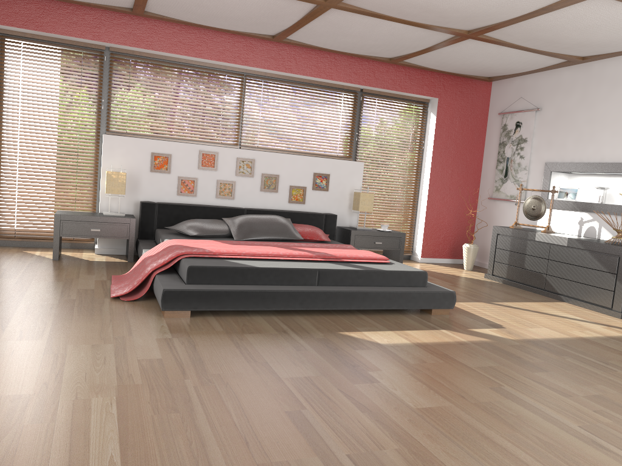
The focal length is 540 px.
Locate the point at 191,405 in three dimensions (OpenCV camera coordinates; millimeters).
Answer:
(-475, 685, 2143)

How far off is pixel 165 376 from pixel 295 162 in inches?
157

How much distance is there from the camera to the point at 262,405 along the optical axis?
2202mm

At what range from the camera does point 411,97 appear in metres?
6.82

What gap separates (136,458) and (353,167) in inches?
196

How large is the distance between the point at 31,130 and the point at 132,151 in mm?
1014

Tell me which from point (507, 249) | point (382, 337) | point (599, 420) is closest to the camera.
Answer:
point (599, 420)

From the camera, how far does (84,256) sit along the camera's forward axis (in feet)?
17.1

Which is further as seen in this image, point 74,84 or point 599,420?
point 74,84

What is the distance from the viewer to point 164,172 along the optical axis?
558 cm

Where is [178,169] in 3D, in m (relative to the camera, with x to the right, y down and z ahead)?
(-1.39, -0.66, 5.63)

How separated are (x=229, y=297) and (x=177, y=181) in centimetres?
254

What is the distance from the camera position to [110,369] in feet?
7.98

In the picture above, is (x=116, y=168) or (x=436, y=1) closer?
(x=436, y=1)

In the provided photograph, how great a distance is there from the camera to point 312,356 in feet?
9.40

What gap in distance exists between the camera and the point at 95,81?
555cm

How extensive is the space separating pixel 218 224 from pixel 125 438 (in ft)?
11.3

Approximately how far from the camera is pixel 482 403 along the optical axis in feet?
7.96

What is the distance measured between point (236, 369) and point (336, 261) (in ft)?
6.05

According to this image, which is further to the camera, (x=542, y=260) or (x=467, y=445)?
(x=542, y=260)

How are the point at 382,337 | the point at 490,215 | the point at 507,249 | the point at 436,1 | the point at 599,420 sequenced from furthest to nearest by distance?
the point at 490,215
the point at 507,249
the point at 436,1
the point at 382,337
the point at 599,420

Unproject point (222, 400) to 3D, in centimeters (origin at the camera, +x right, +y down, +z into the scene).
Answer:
(-36, 69, 222)

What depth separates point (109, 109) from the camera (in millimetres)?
5571
